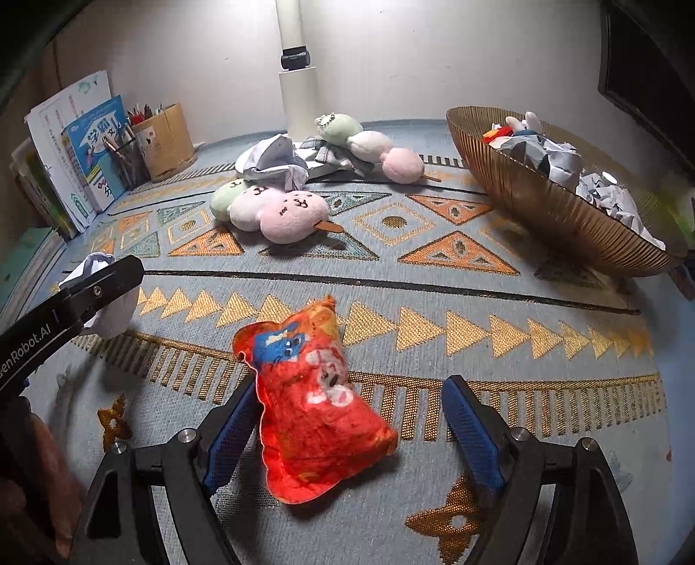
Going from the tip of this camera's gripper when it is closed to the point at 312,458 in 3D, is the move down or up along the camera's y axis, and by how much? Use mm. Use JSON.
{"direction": "down", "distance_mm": 19}

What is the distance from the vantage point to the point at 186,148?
12.82 inches

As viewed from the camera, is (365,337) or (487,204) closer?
(365,337)

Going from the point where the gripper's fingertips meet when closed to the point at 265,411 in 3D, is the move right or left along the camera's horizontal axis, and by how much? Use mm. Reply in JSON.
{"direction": "left", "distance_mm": 36}

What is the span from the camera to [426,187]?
22.7 centimetres

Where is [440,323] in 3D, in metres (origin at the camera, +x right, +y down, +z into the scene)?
(0.049, 0.008, 0.140)

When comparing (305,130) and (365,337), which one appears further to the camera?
(305,130)

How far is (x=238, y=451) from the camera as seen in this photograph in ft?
0.267

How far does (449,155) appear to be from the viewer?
0.906ft

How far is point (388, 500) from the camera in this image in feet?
0.294

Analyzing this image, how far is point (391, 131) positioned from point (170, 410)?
40.1cm

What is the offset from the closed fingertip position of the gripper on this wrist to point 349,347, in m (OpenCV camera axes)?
(-0.002, -0.017, 0.006)

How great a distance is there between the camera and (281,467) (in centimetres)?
9.1

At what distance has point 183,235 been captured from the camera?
8.43 inches

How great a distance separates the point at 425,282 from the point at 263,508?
0.150 m

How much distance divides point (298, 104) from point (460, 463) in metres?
0.362

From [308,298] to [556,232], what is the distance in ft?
0.536

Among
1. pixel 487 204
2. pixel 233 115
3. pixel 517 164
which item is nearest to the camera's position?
pixel 517 164

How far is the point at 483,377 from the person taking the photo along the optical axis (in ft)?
0.391

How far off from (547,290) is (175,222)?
1.127 feet

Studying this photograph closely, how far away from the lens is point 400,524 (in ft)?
0.270

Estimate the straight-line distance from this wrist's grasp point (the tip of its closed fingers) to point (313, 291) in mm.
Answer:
60

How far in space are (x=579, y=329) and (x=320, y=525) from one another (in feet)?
0.606

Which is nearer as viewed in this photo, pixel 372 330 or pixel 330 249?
pixel 372 330

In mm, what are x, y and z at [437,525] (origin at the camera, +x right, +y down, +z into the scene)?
(36, 90, 80)

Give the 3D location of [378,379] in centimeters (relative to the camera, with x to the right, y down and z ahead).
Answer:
(1.3, 3.4, 12.3)

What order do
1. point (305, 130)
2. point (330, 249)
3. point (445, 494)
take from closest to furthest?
point (445, 494) → point (330, 249) → point (305, 130)
